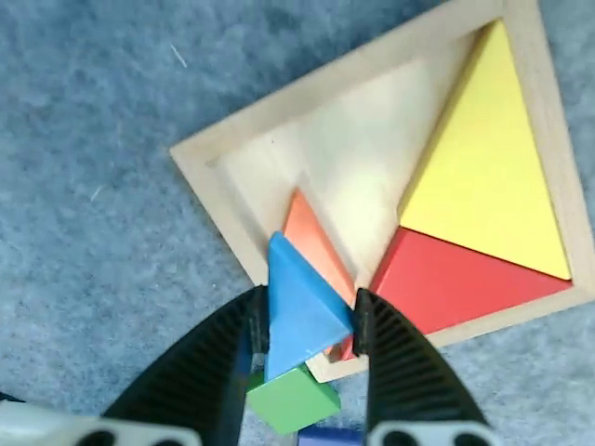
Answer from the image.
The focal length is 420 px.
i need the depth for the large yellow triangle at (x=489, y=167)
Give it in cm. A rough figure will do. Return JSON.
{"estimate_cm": 14}
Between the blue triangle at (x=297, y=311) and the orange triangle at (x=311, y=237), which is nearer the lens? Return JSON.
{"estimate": "blue triangle"}
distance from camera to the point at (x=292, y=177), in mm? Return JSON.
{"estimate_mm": 152}
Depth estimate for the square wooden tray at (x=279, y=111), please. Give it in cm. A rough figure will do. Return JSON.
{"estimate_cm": 14}
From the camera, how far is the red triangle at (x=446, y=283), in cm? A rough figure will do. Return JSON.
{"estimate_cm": 16}
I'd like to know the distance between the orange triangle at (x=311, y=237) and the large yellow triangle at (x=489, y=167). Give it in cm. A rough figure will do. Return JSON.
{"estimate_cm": 6}
